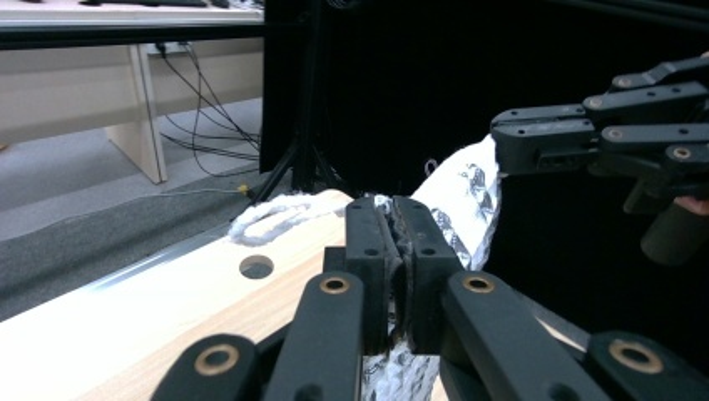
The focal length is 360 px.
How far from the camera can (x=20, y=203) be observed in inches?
55.95

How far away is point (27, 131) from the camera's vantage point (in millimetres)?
1219

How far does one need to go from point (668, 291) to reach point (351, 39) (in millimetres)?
1199

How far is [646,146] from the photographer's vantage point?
0.146 meters

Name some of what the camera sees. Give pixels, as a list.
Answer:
- white looped handle (273, 219)

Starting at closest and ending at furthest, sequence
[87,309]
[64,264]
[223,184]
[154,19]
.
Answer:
[87,309] < [154,19] < [64,264] < [223,184]

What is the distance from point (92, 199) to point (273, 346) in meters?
1.796

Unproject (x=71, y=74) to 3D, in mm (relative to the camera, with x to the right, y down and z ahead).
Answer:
(-968, -432, 1228)

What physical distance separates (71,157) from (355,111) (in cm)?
140.0

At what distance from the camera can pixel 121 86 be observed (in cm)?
136.9

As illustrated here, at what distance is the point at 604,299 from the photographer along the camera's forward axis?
101.7 cm

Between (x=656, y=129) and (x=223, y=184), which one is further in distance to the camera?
(x=223, y=184)

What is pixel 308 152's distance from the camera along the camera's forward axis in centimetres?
154.8

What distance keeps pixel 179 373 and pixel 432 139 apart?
4.045ft

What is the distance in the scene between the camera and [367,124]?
1390 millimetres

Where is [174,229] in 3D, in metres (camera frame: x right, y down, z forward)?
(-0.722, 0.116, 1.450)

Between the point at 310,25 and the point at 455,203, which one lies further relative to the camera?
the point at 310,25

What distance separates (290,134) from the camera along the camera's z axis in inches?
61.14
